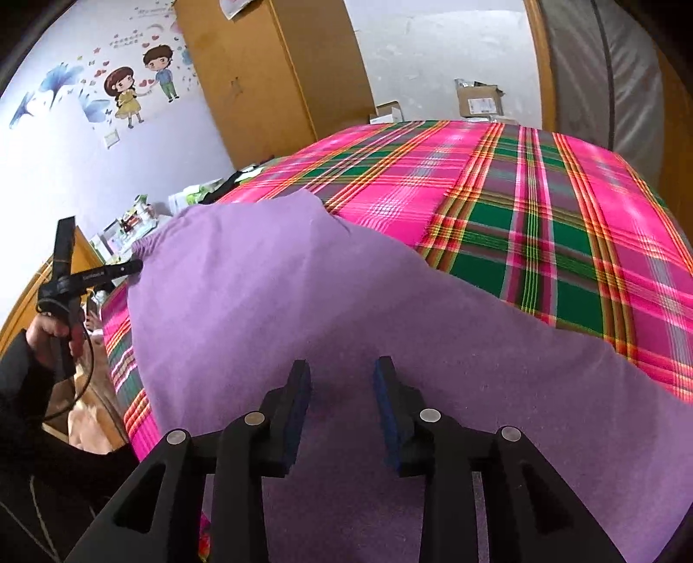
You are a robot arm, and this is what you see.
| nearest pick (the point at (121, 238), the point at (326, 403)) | the point at (326, 403) |
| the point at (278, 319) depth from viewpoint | 166 mm |
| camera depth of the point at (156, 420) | 126 mm |
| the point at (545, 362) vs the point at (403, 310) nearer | the point at (545, 362) |
